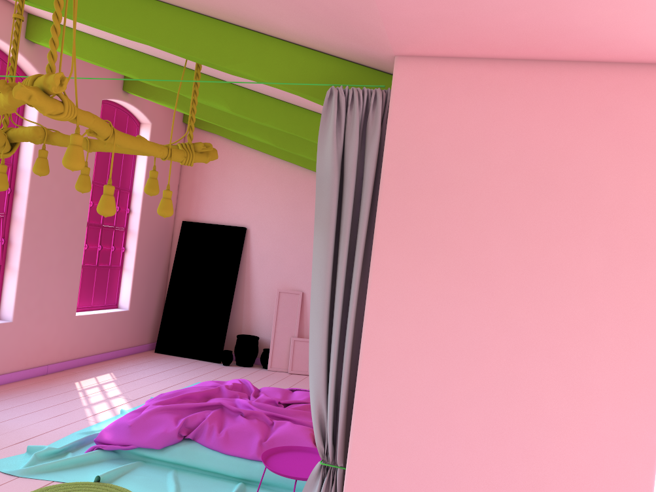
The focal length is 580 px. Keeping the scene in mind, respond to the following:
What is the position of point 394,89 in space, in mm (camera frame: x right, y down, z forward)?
(339, -801, 2989)

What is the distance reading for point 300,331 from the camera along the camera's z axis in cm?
929

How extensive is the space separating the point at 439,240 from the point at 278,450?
2174mm

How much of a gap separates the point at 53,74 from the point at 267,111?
10.7ft

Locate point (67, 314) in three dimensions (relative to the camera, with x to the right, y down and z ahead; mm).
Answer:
(-3379, 888, 7526)

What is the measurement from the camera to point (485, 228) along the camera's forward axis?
2.84 m

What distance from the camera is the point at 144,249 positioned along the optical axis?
9.12 m

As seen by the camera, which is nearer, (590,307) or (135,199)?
(590,307)

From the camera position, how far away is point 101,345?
27.2ft

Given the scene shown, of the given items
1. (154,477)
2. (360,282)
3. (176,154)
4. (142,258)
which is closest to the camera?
(360,282)

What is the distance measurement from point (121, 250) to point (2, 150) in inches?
204

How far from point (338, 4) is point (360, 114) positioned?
0.63 m

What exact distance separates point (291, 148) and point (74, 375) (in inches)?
157

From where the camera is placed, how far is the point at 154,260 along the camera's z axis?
9.41 metres

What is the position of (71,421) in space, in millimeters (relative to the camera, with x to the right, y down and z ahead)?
(-2470, 1692, 5570)

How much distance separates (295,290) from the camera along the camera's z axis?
30.6ft

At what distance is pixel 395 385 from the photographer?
2.91m

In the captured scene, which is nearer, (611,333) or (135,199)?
(611,333)

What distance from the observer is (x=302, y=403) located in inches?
230

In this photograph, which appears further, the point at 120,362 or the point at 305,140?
the point at 120,362

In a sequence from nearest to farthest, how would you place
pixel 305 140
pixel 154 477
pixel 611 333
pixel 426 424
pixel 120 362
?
pixel 611 333 < pixel 426 424 < pixel 154 477 < pixel 305 140 < pixel 120 362

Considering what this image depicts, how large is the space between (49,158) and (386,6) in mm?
5717

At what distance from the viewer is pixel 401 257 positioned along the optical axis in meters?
2.94
